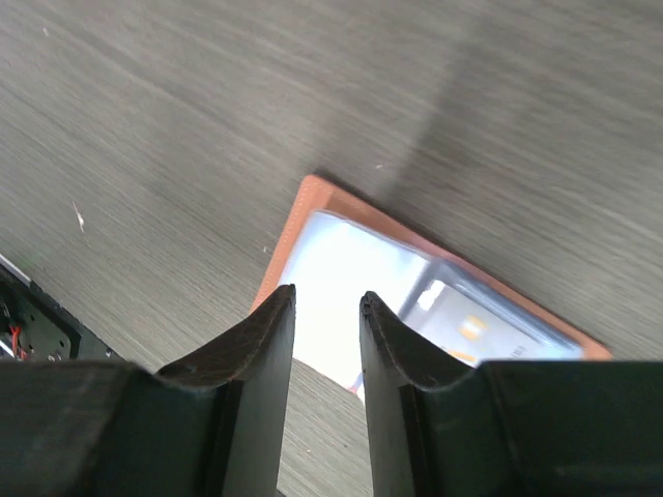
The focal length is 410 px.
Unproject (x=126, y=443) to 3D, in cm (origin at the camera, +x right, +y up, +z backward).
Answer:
(-1.8, -1.7, -3.5)

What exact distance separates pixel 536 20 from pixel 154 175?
22.0 centimetres

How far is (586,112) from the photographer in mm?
150

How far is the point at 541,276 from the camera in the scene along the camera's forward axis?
17.5 cm

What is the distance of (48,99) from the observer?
0.910ft

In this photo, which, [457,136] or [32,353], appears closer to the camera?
[457,136]

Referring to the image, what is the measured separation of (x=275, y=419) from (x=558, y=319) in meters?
0.139

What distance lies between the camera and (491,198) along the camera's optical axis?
174mm

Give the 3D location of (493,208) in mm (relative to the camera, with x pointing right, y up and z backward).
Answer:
(69, 17, -175)

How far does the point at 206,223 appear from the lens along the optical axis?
249 mm

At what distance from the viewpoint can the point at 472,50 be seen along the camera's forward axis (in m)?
0.160

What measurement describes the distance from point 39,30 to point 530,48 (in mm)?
293

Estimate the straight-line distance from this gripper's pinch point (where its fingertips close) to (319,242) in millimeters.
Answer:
53

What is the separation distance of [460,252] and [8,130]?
0.342 meters

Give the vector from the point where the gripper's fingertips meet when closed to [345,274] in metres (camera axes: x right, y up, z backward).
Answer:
(0.009, 0.004, -0.055)

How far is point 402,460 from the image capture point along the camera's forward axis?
64 mm

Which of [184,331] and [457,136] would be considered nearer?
[457,136]

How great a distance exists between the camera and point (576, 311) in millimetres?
173

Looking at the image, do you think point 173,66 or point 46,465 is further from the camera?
point 173,66

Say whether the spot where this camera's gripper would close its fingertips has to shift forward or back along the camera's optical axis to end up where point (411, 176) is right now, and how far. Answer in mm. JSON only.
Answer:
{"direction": "forward", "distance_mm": 36}

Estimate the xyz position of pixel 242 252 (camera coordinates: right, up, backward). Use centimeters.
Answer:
(-5.4, -0.2, -24.4)

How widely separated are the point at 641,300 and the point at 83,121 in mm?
328

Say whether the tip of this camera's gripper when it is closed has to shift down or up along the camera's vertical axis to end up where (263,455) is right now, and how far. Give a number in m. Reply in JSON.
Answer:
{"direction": "down", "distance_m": 0.024}

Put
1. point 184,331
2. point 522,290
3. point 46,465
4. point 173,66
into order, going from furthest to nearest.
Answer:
point 184,331 → point 173,66 → point 522,290 → point 46,465

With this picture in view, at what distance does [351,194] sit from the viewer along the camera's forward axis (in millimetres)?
201

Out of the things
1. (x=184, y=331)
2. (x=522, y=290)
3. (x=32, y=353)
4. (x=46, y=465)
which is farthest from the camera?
(x=32, y=353)

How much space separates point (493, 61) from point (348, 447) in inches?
9.03
